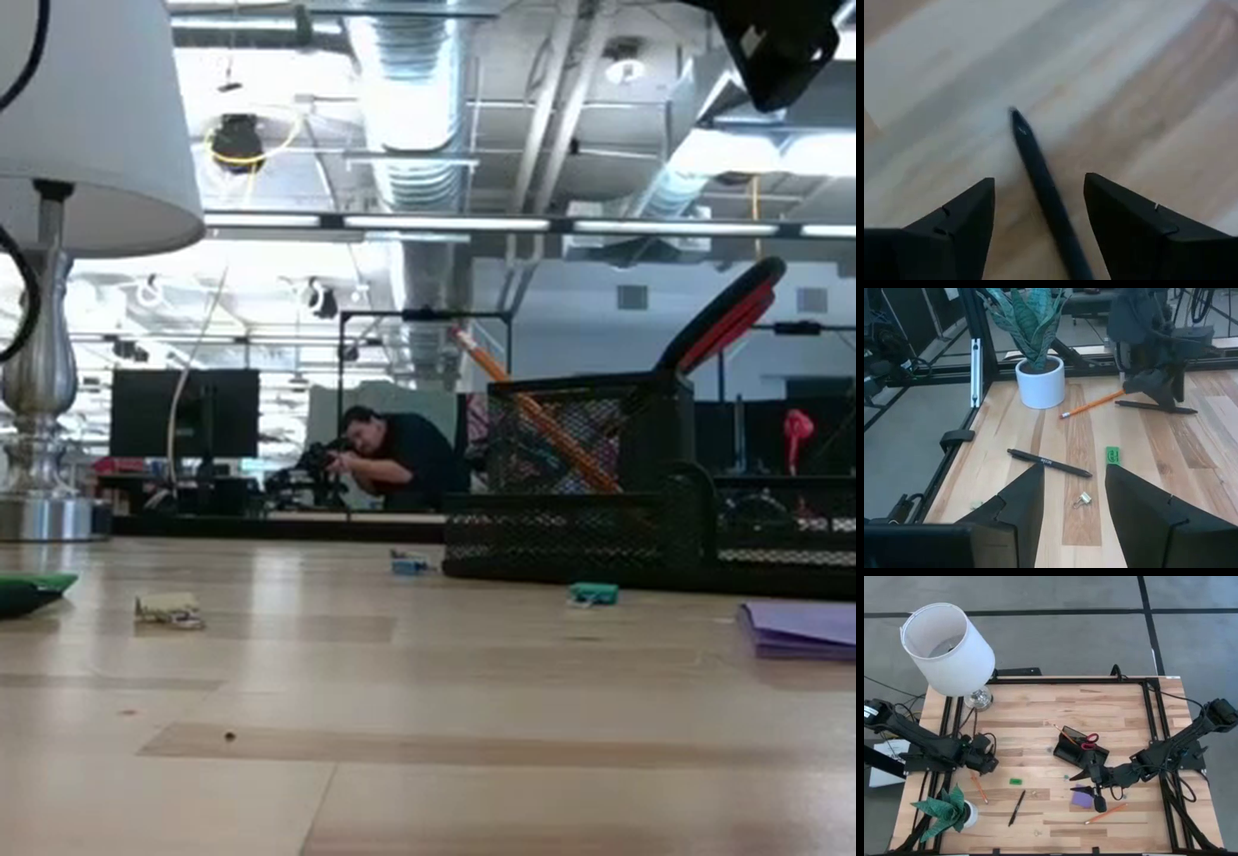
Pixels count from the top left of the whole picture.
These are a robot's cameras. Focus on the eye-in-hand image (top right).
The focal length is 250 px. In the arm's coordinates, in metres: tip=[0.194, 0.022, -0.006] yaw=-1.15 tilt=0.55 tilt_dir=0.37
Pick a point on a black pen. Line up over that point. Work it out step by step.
Black pen: pixel (1045, 194)
Going straight down, the gripper lands at: (1039, 186)
Error right in the image ≈ 0.003 m
Error up in the image ≈ -0.003 m
Image right, in the arm's axes = (cos(yaw), sin(yaw)) = (cos(-1.15), sin(-1.15)) = (0.408, -0.913)
Image up, in the arm's axes = (-sin(yaw), cos(yaw)) = (0.913, 0.408)
Move = error right × image right + error up × image up = 0.003 × (0.408, -0.913) + (-0.003) × (0.913, 0.408) = (-0.002, -0.004) m
New position = tip + move = (0.194, 0.022) + (-0.002, -0.004) = (0.192, 0.018) m
Distance to move = √((-0.002)² + (-0.004)²) = 0.004 m
Lined up to begin with (within 0.02 m)? 0.004 < 0.02, so yes
